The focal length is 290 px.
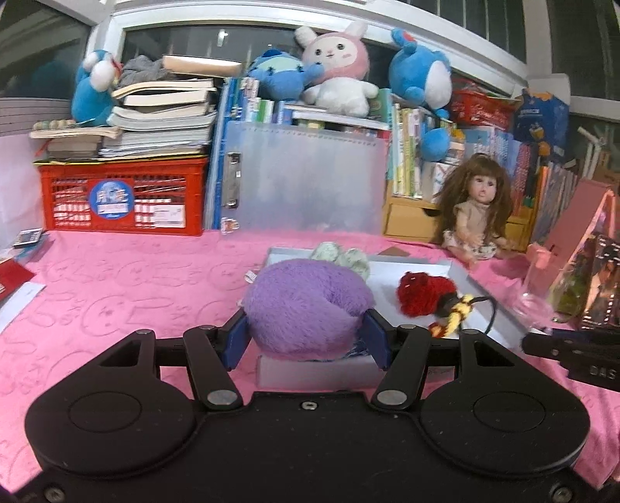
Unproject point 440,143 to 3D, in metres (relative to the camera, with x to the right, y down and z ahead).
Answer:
(0.297, -0.228, 0.578)

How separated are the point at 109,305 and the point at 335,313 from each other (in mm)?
281

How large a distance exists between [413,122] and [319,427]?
0.693 m

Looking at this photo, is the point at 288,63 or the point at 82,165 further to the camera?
the point at 288,63

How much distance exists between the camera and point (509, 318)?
0.289 meters

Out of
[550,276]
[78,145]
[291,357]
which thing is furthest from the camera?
[78,145]

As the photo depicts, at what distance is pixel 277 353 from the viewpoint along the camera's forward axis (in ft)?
0.414

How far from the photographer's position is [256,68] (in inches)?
19.89

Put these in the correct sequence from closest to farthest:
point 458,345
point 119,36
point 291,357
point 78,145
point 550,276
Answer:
point 458,345
point 291,357
point 550,276
point 78,145
point 119,36

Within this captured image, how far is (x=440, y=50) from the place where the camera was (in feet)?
2.138

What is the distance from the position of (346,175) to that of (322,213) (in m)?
0.089

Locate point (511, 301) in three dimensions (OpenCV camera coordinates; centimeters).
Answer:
(33.2, 9.4, 38.4)

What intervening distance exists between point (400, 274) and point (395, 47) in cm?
64.5

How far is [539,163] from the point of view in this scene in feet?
2.097

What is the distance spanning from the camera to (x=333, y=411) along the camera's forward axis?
0.184 ft

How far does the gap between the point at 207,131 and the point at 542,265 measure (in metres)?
0.603

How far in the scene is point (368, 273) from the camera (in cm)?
35.3

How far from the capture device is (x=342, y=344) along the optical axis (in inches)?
5.05

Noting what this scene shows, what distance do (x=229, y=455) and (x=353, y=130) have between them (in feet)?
1.976

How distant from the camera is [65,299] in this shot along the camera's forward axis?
0.255 meters

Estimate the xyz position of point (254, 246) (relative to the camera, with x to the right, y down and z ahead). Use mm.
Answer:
(-94, 4, 494)

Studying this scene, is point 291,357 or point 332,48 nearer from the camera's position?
point 291,357

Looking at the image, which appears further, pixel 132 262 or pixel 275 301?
pixel 132 262
